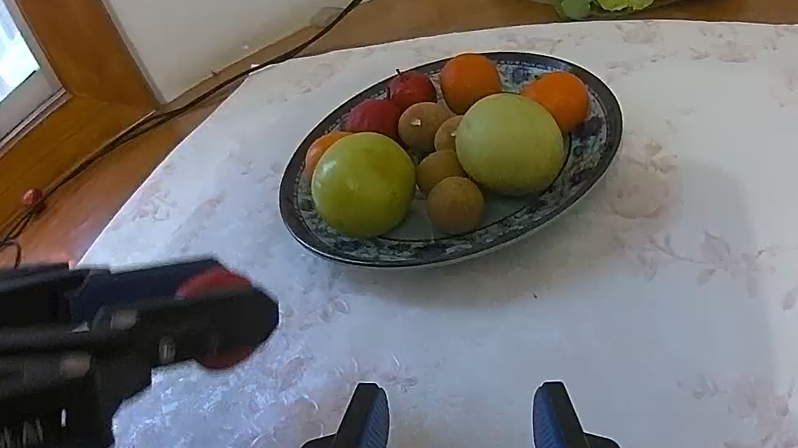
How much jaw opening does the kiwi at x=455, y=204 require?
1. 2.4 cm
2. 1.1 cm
1. 2.4 cm
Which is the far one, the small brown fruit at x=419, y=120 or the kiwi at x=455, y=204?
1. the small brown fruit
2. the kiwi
1. the small brown fruit
